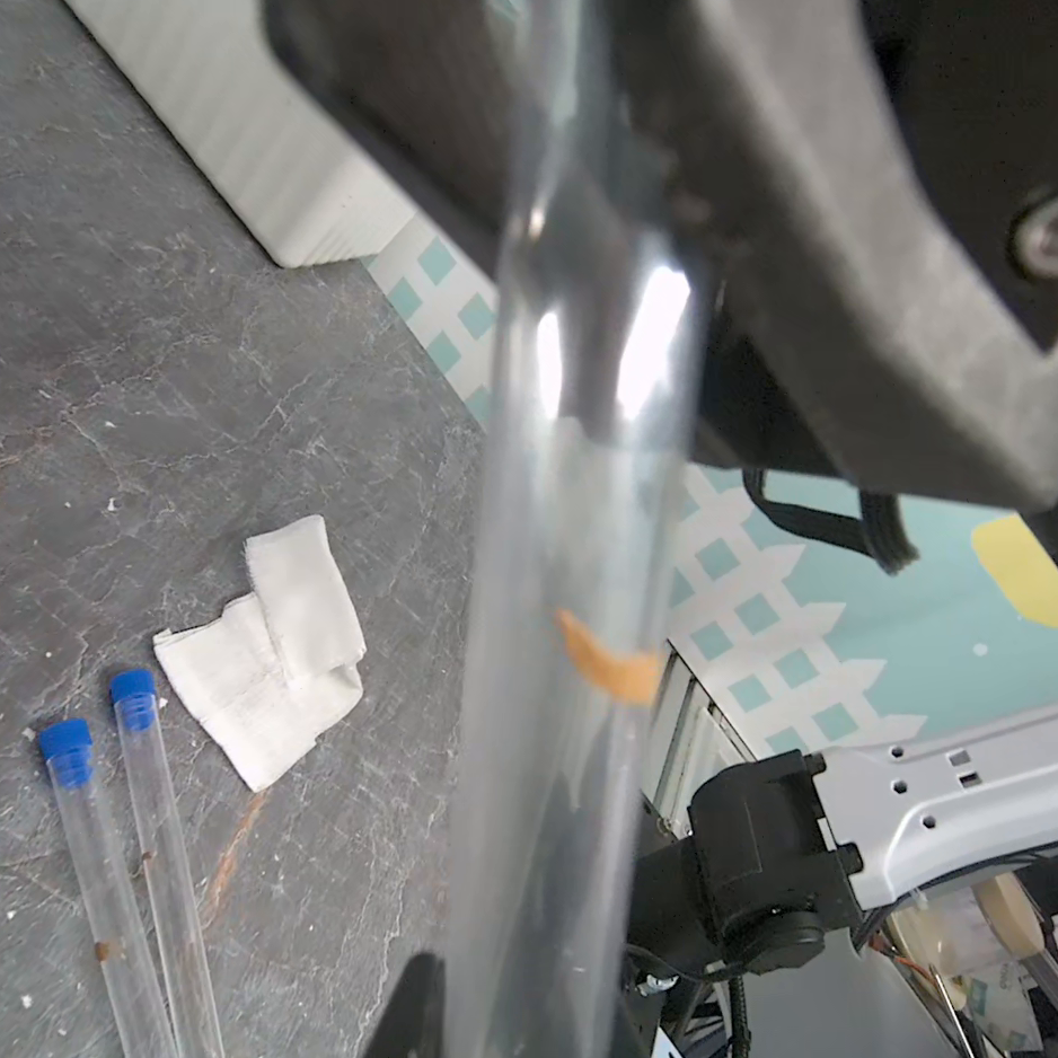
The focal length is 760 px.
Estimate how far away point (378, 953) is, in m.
0.333
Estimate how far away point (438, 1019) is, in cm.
7.9
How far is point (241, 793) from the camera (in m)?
0.325
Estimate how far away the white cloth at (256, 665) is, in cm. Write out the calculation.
True span ≈ 8.8 cm
Opposite edges: (196, 720), (344, 588)
Apparent span = √((344 − 196)² + (720 − 588)²) = 198 px
Distance from the camera = focal length × true span ÷ apparent span = 760 × 8.8 ÷ 198 = 33.8 cm
